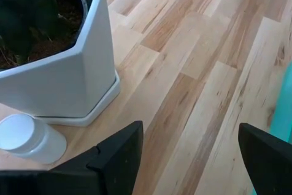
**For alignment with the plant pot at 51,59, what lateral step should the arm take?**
10.0 centimetres left.

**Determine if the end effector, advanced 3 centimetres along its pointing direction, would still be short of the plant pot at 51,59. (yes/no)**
Yes.

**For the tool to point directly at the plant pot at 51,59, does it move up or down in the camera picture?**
Up.

